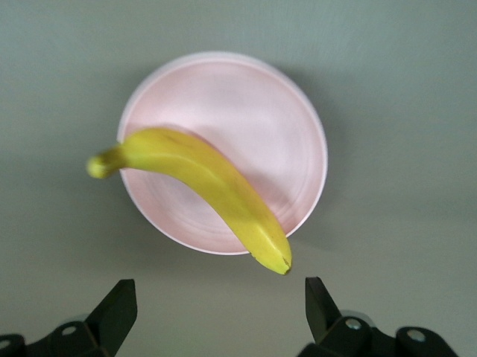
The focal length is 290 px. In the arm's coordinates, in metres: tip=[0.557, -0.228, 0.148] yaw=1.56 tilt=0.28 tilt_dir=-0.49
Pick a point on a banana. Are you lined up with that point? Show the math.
Banana: pixel (176, 154)
Where the gripper would land: (241, 208)
Offset right in the image ≈ -0.054 m
Offset up in the image ≈ 0.049 m
Image right, in the arm's axes = (cos(yaw), sin(yaw)) = (cos(1.56), sin(1.56)) = (0.011, 1.000)
Image up, in the arm's axes = (-sin(yaw), cos(yaw)) = (-1.000, 0.011)
Move = offset right * image right + offset up * image up = -0.054 * (0.011, 1.000) + 0.049 * (-1.000, 0.011) = (-0.050, -0.053) m
Goal = tip + move = (0.557, -0.228) + (-0.050, -0.053) = (0.507, -0.281) m
Length of the move = sqrt((-0.050)^2 + (-0.053)^2) = 0.073 m
Lined up (within 0.02 m)? 0.073 >= 0.02, so no
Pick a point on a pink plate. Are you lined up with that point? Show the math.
Pink plate: pixel (227, 98)
Where the gripper would land: (241, 208)
Offset right in the image ≈ -0.017 m
Offset up in the image ≈ 0.090 m
Image right, in the arm's axes = (cos(yaw), sin(yaw)) = (cos(1.56), sin(1.56)) = (0.011, 1.000)
Image up, in the arm's axes = (-sin(yaw), cos(yaw)) = (-1.000, 0.011)
Move = offset right * image right + offset up * image up = -0.017 * (0.011, 1.000) + 0.090 * (-1.000, 0.011) = (-0.090, -0.016) m
Goal = tip + move = (0.557, -0.228) + (-0.090, -0.016) = (0.467, -0.244) m
Length of the move = sqrt((-0.090)^2 + (-0.016)^2) = 0.091 m
Lined up (within 0.02 m)? 0.091 >= 0.02, so no
